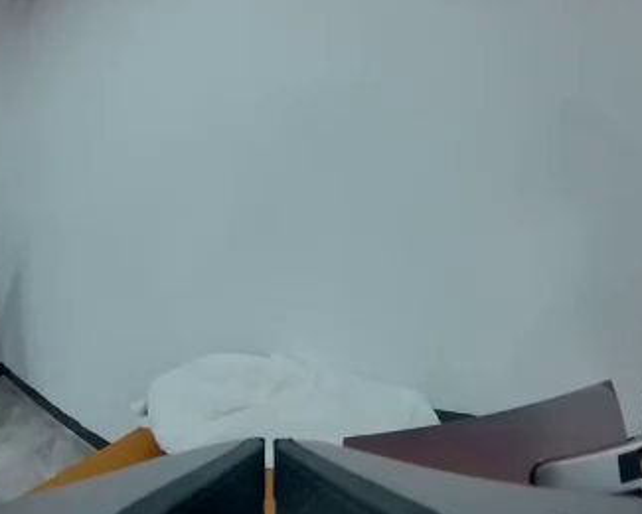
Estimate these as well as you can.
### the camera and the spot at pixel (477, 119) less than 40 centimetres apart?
No.

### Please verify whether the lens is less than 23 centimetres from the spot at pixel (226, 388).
No.

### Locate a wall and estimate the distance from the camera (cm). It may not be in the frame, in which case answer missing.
(413, 91), 62.4 centimetres

